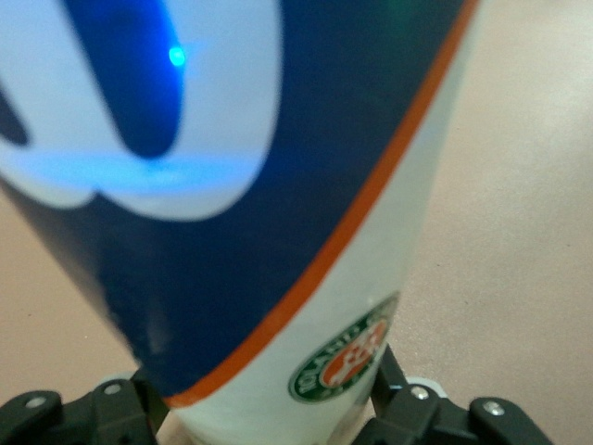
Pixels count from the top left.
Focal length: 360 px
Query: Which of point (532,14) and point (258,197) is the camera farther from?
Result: point (532,14)
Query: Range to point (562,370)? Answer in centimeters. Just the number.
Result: 18.6
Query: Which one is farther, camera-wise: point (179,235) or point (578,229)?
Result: point (578,229)
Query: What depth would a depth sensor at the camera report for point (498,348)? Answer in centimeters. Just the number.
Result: 19.5
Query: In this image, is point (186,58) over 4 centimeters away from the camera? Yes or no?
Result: yes
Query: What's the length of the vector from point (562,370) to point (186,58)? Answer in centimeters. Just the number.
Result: 22.5
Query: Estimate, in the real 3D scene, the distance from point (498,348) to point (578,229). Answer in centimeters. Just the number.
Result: 13.0
